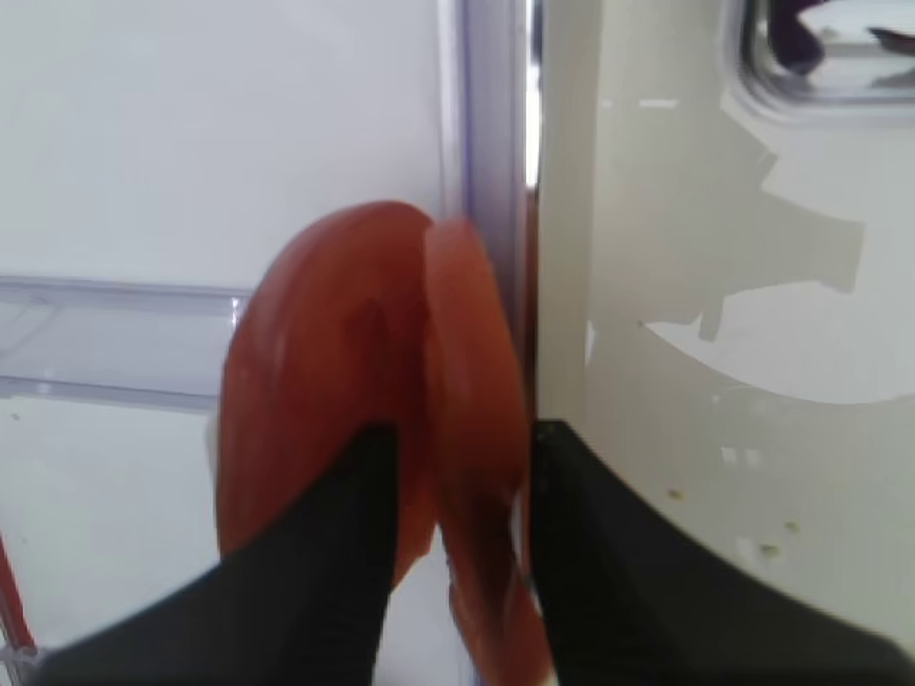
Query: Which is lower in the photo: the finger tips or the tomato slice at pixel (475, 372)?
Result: The finger tips.
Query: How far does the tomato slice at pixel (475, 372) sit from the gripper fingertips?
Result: Approx. 0.028 m.
